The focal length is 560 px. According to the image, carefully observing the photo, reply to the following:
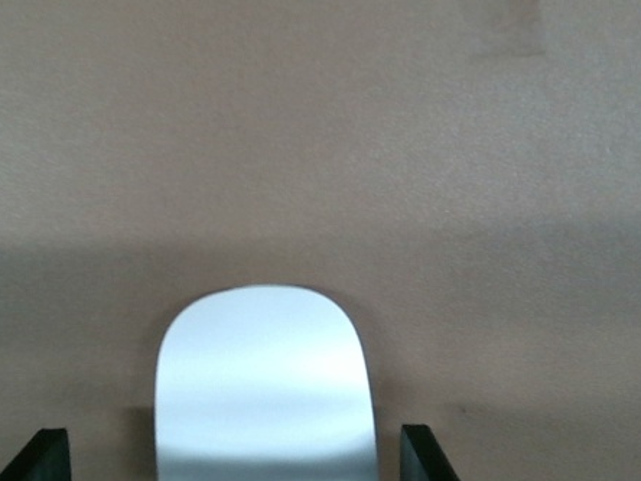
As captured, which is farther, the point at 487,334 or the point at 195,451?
the point at 487,334

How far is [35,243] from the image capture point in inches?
6.11

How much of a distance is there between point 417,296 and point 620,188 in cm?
6.7

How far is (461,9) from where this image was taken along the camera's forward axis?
16.2cm

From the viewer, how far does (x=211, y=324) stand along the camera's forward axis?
6.03 inches

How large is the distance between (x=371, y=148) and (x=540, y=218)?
5.3 centimetres

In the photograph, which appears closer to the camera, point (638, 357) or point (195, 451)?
point (195, 451)

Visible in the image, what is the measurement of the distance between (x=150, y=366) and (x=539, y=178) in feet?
0.410

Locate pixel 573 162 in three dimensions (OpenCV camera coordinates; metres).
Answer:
(0.073, -0.023, 0.167)

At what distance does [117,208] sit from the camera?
157mm

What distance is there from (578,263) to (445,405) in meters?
0.056

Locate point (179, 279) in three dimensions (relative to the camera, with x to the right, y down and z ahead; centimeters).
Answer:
(-4.1, 1.1, 15.9)

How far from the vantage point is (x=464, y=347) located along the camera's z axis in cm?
16.7

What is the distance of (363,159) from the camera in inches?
6.38

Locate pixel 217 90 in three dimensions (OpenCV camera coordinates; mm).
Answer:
(-30, -43, 157)

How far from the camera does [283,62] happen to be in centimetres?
15.8

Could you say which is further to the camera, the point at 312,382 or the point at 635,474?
the point at 635,474

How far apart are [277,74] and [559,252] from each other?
0.316 ft

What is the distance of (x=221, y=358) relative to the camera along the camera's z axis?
151mm

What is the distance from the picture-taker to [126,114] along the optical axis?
0.510 ft

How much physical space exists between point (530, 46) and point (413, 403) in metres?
0.109
